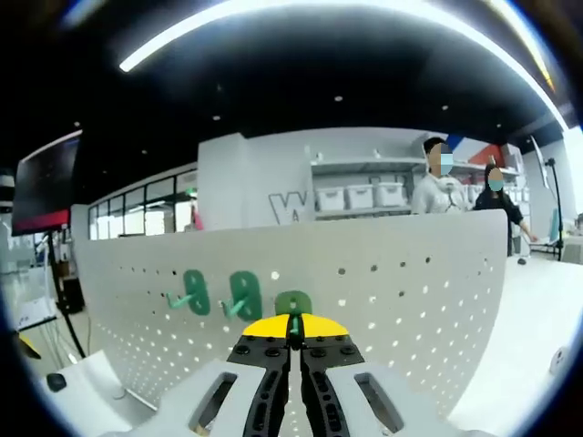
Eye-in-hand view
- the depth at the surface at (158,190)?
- Estimated at 3.505m.
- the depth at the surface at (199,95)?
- Estimated at 1.742m.
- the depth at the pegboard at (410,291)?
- Estimated at 0.137m.
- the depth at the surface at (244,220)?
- Estimated at 2.692m.
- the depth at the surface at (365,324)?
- Estimated at 0.140m.
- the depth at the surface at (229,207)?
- Estimated at 2.647m.
